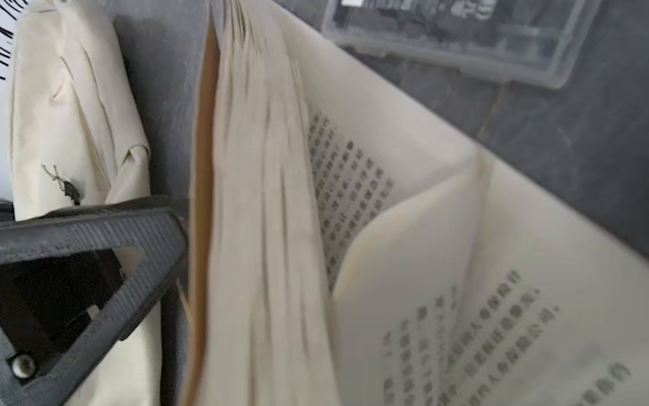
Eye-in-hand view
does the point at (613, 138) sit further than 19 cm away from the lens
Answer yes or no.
no
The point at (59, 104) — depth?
39.8 cm, roughly.
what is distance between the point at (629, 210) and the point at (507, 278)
Straight line: 3.0 cm.
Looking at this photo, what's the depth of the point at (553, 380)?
Approximately 10.4 cm.
